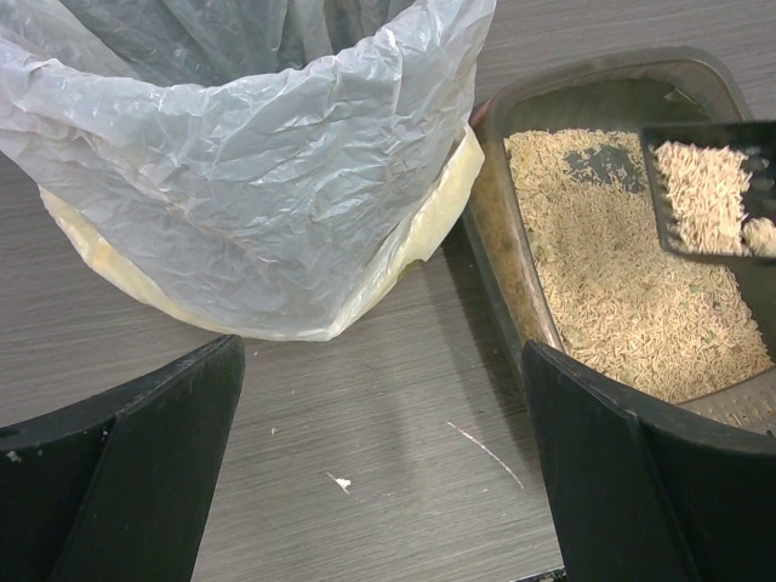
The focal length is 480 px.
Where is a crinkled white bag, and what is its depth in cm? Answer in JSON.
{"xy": [262, 203], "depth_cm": 17.7}
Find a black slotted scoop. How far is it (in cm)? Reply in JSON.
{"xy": [753, 138], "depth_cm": 30.9}
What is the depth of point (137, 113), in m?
0.148
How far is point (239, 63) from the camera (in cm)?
35.6
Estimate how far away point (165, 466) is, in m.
0.098
